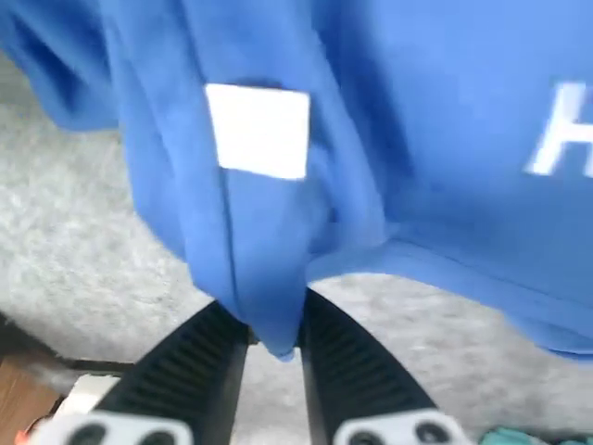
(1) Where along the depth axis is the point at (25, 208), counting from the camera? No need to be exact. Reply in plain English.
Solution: The depth of the point at (25, 208) is 18 centimetres.
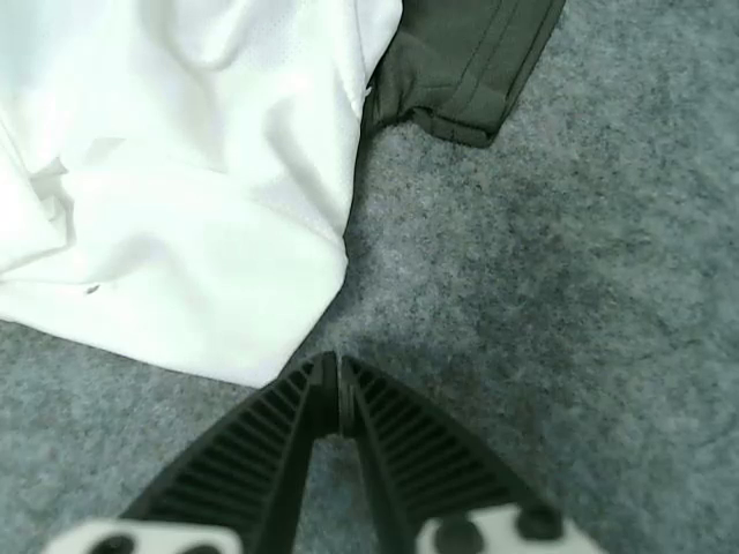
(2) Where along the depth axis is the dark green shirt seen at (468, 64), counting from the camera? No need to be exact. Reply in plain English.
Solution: The depth of the dark green shirt seen at (468, 64) is 17 centimetres.
